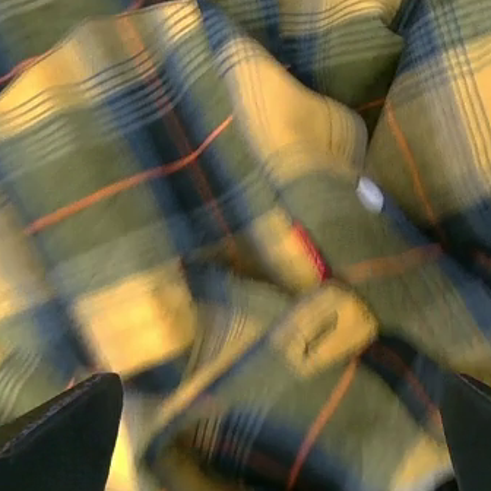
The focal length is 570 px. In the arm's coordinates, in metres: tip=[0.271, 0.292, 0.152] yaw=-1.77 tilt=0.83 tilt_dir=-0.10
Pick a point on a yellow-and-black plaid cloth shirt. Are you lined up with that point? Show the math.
Yellow-and-black plaid cloth shirt: at (89, 164)
Going straight down, the gripper lands at: (300, 355)
Error right in the image ≈ -0.090 m
Error up in the image ≈ 0.079 m
Image right, in the arm's axes = (cos(yaw), sin(yaw)) = (cos(-1.77), sin(-1.77)) = (-0.198, -0.980)
Image up, in the arm's axes = (-sin(yaw), cos(yaw)) = (0.980, -0.198)
Move = error right · image right + error up · image up = -0.090 · (-0.198, -0.980) + 0.079 · (0.980, -0.198) = (0.095, 0.073) m
Goal = tip + move = (0.271, 0.292) + (0.095, 0.073) = (0.366, 0.365) m
Length of the move = √(0.095² + 0.073²) = 0.120 m
Lined up (within 0.02 m)? 0.120 ≥ 0.02, so no
